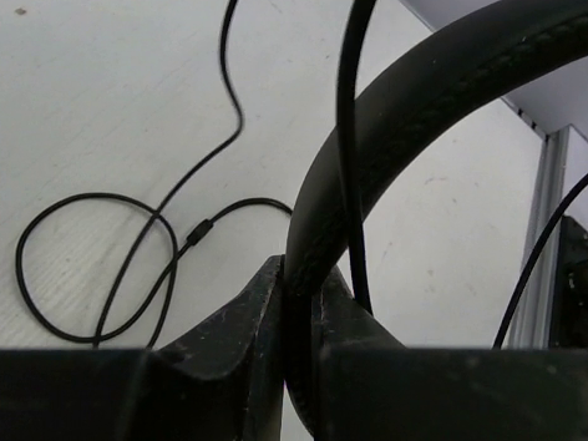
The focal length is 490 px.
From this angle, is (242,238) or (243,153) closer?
(242,238)

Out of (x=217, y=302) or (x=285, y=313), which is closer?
(x=285, y=313)

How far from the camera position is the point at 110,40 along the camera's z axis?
1.206 ft

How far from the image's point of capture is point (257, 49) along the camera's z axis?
1.456ft

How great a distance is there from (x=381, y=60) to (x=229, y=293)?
0.336 meters

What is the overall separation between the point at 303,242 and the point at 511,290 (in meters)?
0.447

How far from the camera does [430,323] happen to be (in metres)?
0.416

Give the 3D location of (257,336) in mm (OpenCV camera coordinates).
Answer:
(-6, 20, 86)

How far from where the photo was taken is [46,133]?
31.6 cm

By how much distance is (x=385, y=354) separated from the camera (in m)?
0.035

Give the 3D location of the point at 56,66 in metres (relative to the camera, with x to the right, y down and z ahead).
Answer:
(-0.161, -0.104, 0.337)

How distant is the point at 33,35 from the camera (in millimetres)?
338

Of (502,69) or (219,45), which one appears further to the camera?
(219,45)

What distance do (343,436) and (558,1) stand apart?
90 mm

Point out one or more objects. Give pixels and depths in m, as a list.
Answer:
- headband (480,61): 0.087 m

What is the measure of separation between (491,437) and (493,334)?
465 millimetres

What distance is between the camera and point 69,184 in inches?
12.21

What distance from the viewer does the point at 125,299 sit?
29.9 centimetres
